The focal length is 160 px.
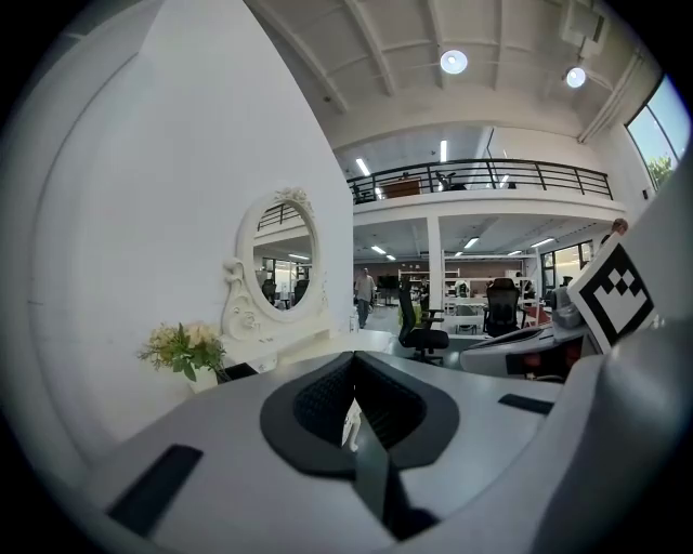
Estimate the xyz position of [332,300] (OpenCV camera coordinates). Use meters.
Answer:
(-0.121, 0.195, 1.191)

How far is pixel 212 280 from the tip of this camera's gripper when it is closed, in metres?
0.622

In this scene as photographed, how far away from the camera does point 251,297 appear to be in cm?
59.6

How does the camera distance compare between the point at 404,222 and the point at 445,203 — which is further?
the point at 404,222

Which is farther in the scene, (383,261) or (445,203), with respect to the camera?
(383,261)

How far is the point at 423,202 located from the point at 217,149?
3279 mm

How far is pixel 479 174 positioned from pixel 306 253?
426.0 centimetres

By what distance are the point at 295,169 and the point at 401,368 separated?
42.52 inches

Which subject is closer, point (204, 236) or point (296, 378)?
point (296, 378)

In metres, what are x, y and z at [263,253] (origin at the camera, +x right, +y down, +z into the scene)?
(-0.390, -0.092, 0.692)

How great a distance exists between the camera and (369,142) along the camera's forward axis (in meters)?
3.483

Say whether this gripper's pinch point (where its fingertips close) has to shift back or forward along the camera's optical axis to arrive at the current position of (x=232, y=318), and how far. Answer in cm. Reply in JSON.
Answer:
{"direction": "forward", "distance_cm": 40.7}

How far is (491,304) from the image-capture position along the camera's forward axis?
2036 millimetres

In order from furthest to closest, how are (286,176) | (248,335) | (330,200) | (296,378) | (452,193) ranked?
(452,193) > (330,200) > (286,176) > (248,335) > (296,378)

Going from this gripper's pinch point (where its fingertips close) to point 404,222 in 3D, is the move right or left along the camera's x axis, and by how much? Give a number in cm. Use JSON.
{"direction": "right", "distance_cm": 117.1}

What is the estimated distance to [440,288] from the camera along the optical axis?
9.133 ft

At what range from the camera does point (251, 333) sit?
58.6 cm

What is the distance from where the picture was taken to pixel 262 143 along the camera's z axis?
62.2 cm

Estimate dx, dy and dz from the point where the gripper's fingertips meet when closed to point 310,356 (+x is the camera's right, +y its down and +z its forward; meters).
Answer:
(-0.185, 0.321, 0.572)

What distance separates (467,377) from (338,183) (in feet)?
5.186

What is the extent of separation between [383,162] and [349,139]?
151.0cm

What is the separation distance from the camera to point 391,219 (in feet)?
10.659

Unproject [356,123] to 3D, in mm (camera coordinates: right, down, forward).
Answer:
(187, -3816, 3286)

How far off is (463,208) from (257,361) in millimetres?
3661

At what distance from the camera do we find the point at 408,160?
433.0 centimetres

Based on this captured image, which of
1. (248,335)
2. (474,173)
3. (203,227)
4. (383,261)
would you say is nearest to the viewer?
(203,227)

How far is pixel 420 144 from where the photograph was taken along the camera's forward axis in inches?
145.48
